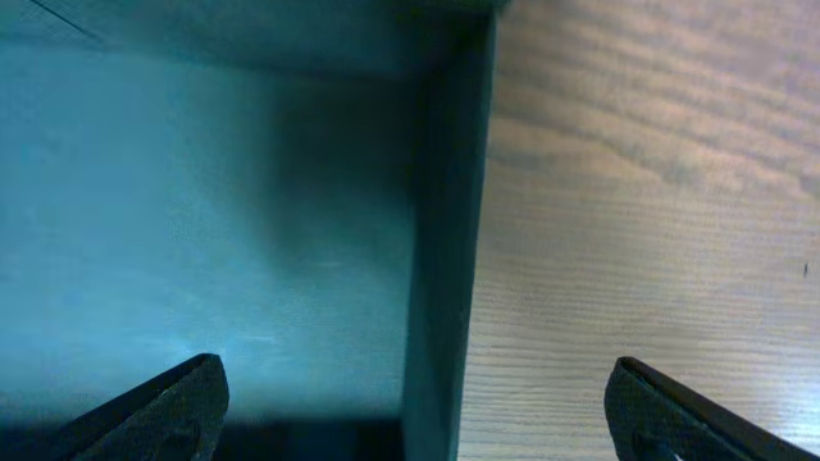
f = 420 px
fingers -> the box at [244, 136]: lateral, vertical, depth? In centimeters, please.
6.5cm left; 3.4cm up; 9.1cm forward

